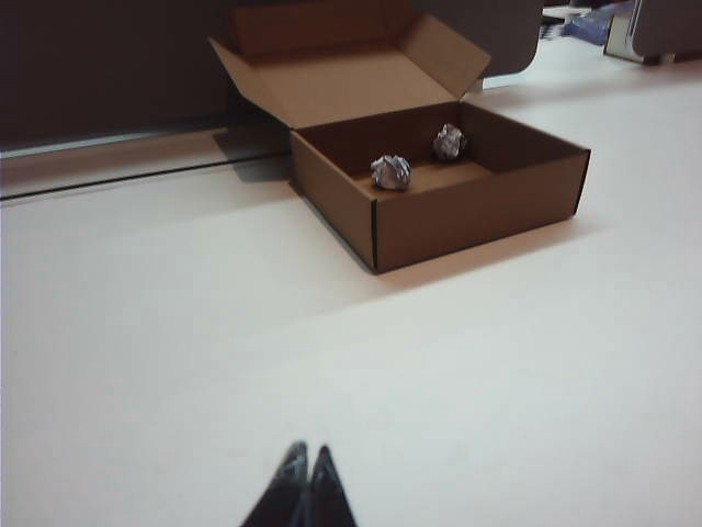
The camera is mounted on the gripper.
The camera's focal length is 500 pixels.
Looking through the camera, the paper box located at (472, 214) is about 15.7 inches away.
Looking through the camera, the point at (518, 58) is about 31.7 inches away.
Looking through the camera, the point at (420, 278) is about 15.1 inches away.
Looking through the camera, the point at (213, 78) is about 26.0 inches away.
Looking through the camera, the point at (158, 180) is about 22.1 inches away.
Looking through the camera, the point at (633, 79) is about 32.8 inches away.
